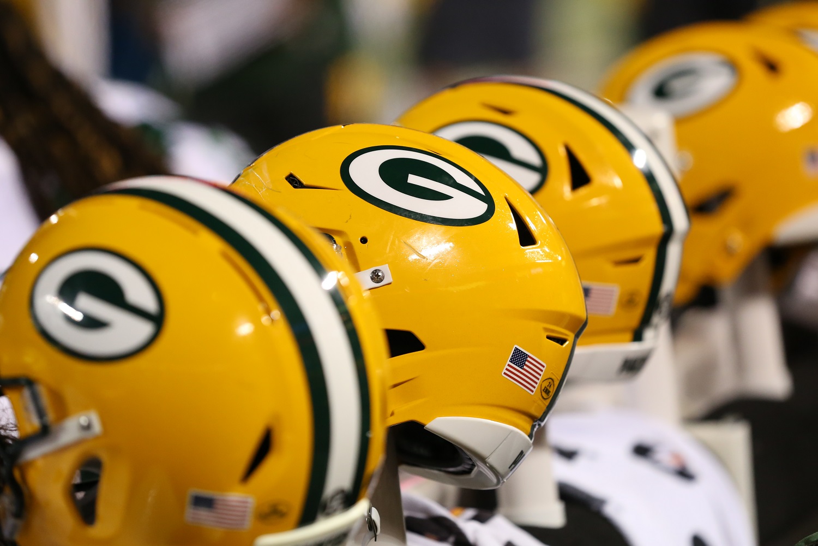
hey which is further back, the american flag sticker at <219, 510> or the yellow football helmet at <441, 286>
=> Of the american flag sticker at <219, 510> and the yellow football helmet at <441, 286>, the more remote from the camera is the yellow football helmet.
Find the depth of the green packers g logo at <416, 185>.
=> From the viewpoint of this photo, the green packers g logo at <416, 185> is 987 mm away.
closer one? the surface at <513, 261> / the surface at <530, 97>
=> In the depth comparison of the surface at <513, 261> and the surface at <530, 97>, the closer one is the surface at <513, 261>.
